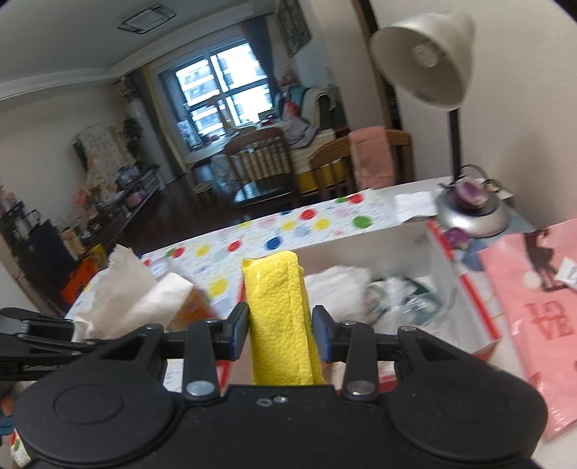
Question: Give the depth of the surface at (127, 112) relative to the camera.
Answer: 3.81 m

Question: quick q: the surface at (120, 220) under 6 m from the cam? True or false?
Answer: true

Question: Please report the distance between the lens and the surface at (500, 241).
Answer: 0.35 m

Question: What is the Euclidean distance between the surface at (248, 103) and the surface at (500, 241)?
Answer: 4.74 m

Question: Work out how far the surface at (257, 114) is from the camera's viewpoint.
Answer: 4.42 m

